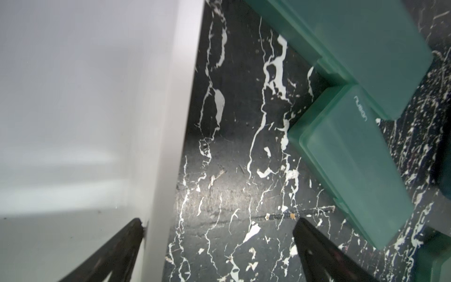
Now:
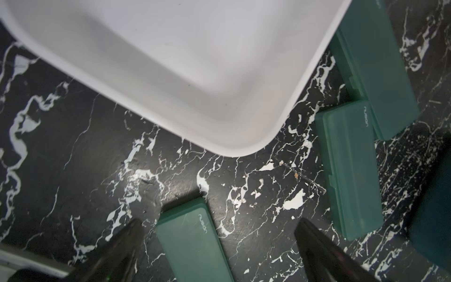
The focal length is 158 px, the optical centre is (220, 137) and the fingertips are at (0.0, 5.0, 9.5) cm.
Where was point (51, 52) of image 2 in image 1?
out of view
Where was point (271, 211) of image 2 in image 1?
[279, 267]
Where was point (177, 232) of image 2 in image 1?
out of view
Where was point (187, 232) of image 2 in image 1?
out of view
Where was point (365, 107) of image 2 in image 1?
[356, 96]
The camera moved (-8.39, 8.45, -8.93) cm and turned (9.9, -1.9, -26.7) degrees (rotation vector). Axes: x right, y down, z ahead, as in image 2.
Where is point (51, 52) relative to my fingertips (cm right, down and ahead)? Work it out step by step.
Same point in image 1: out of view, so can't triangulate
Depth ≈ 12.0 cm
Right of the camera ≈ -12.9 cm
Down from the camera ≈ -6.1 cm
Offset = (right, down, depth) − fingertips = (-12.9, -6.1, 12.0) − (0.0, 5.0, 9.5) = (-12.9, -11.1, 2.5) cm
Between the fingers? no
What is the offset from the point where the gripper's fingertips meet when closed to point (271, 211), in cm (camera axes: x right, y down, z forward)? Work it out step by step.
Same point in image 1: (279, 267)
Lens distortion: small
Without the rotation = (279, 267) rotated by (-9.9, 1.9, 26.7) degrees = (212, 340)
Shift in y = 340 − 211 = 129 px
Pixels from centre = 340 − 137 = 203 px
Depth = (focal length × move down − pixels from centre × move ahead) / shift = (158 × 8.45 − 203 × (-8.93)) / 129 = (1335.1 − (-1812.79)) / 129 = 3147.89 / 129 = 24.4 cm
Right of the camera ≈ 8.0 cm
Down from the camera ≈ 10.7 cm
Offset = (right, down, depth) − fingertips = (8.0, 10.7, 24.4) − (0.0, 5.0, 9.5) = (8.0, 5.7, 14.9) cm
Between the fingers? no
